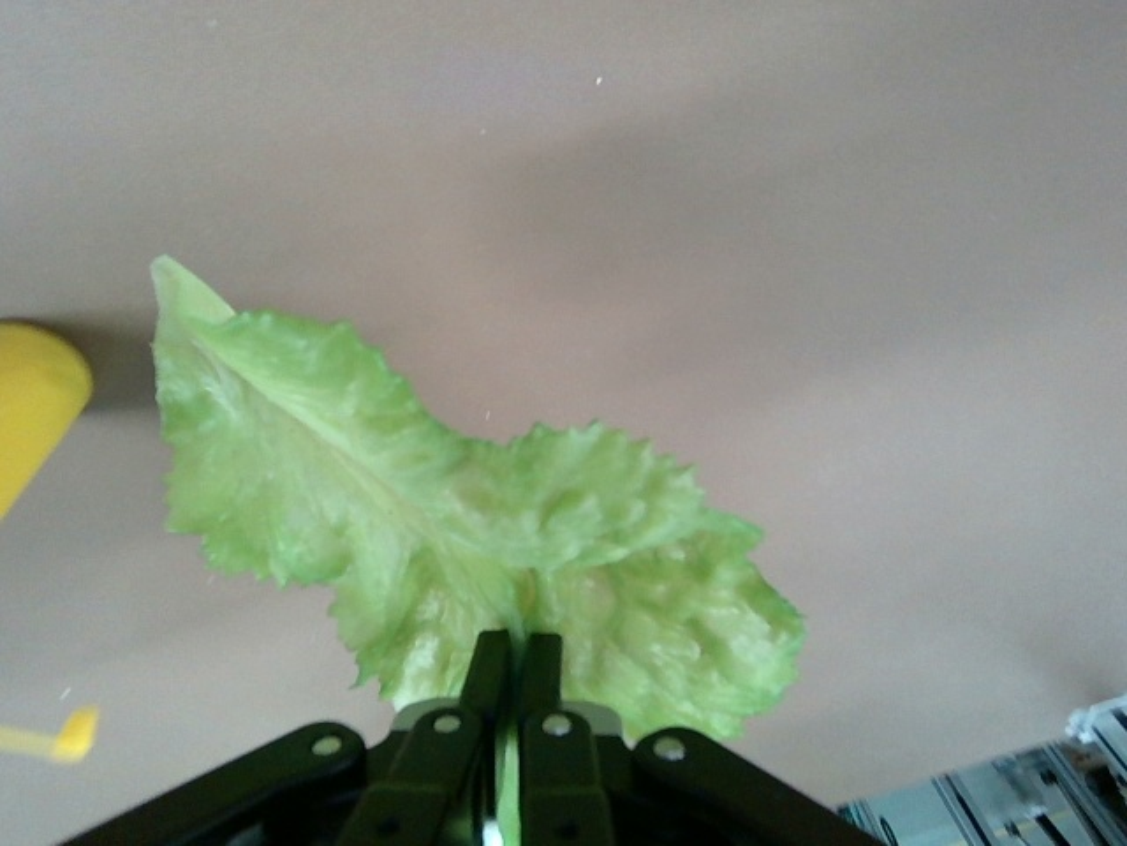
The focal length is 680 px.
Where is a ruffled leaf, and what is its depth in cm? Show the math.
Position in the image: (442, 531)
Edges: (162, 434), (793, 680)
Span in pixels = sqrt((793 - 162)^2 + (680 - 434)^2) = 677 px
True span: about 15.3 cm
Distance = focal length * true span / span in pixels = 680 * 15.3 / 677 = 15.4 cm
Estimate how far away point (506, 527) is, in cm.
14.6
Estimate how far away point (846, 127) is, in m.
0.27
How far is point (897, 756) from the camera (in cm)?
63.4
